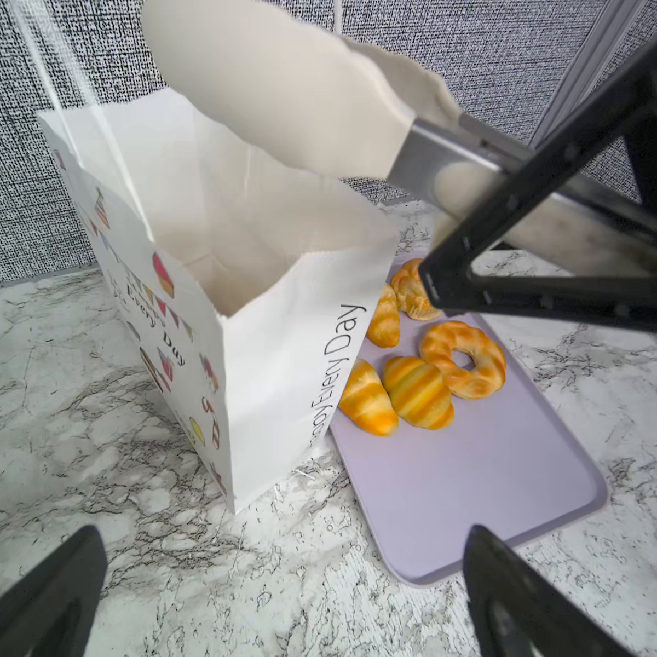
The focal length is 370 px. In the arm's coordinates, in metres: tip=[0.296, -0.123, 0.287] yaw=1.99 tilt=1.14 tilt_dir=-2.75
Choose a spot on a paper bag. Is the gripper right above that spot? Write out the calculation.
Paper bag: at (273, 341)
Spot straight below the gripper: (254, 621)
Gap right in the image ≈ 0.002 m
Gap up in the image ≈ 0.098 m
Image right, in the arm's axes = (cos(yaw), sin(yaw)) = (cos(1.99), sin(1.99)) = (-0.407, 0.913)
Image up, in the arm's axes = (-sin(yaw), cos(yaw)) = (-0.913, -0.407)
Move = gap right × image right + gap up × image up = 0.002 × (-0.407, 0.913) + 0.098 × (-0.913, -0.407) = (-0.090, -0.038) m
New position = tip + move = (0.296, -0.123) + (-0.090, -0.038) = (0.206, -0.161) m
Distance to move = √((-0.090)² + (-0.038)²) = 0.098 m
Lined up (within 0.02 m)? 0.098 ≥ 0.02, so no
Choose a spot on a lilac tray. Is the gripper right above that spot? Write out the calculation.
Lilac tray: at (478, 483)
Spot straight below the gripper: (254, 621)
Gap right in the image ≈ 0.235 m
Gap up in the image ≈ 0.111 m
Image right, in the arm's axes = (cos(yaw), sin(yaw)) = (cos(1.99), sin(1.99)) = (-0.407, 0.913)
Image up, in the arm's axes = (-sin(yaw), cos(yaw)) = (-0.913, -0.407)
Move = gap right × image right + gap up × image up = 0.235 × (-0.407, 0.913) + 0.111 × (-0.913, -0.407) = (-0.197, 0.169) m
New position = tip + move = (0.296, -0.123) + (-0.197, 0.169) = (0.099, 0.046) m
Distance to move = √((-0.197)² + 0.169²) = 0.260 m
Lined up (within 0.02 m)? 0.260 ≥ 0.02, so no
